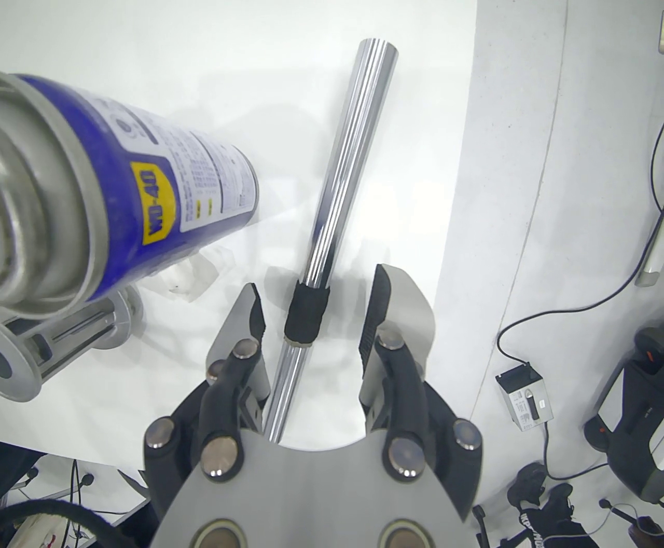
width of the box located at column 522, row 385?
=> 13.3 cm
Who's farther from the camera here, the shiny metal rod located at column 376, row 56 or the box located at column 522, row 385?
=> the box
